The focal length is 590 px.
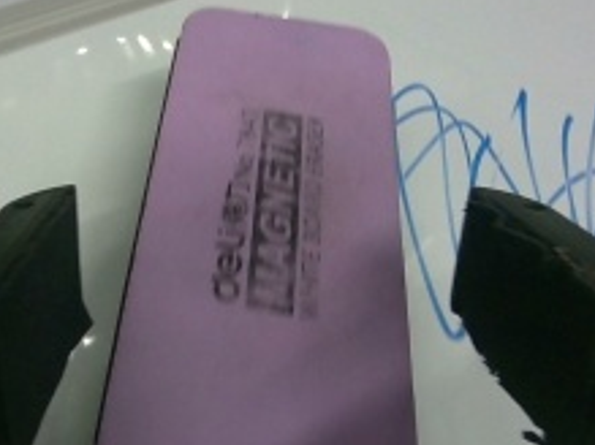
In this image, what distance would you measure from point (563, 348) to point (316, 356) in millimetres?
39

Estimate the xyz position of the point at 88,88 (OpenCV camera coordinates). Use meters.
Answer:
(-0.057, -0.037, 0.153)

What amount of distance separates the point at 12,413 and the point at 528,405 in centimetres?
7.0

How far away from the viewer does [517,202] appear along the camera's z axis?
0.097m

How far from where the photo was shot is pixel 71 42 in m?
0.160

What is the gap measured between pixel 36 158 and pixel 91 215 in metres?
0.022

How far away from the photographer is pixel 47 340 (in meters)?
0.079

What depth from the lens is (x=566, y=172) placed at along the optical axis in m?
0.174

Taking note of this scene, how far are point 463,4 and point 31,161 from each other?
15.0 cm

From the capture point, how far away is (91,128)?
0.479 feet

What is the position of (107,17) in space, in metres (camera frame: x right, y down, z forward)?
(-0.056, -0.061, 0.167)

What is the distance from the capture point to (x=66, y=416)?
11.0cm

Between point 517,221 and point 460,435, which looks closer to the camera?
point 517,221

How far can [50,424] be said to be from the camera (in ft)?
0.357

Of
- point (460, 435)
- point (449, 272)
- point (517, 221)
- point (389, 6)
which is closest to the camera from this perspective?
point (517, 221)

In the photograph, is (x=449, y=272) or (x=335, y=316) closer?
(x=335, y=316)

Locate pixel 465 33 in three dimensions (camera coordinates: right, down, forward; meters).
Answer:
(0.053, -0.061, 0.198)

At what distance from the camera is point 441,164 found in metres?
0.165

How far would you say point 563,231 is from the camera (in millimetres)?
89

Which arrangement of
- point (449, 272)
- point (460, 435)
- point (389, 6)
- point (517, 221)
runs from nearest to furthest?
1. point (517, 221)
2. point (460, 435)
3. point (449, 272)
4. point (389, 6)

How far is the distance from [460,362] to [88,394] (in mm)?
80

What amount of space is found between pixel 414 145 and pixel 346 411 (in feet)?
0.290
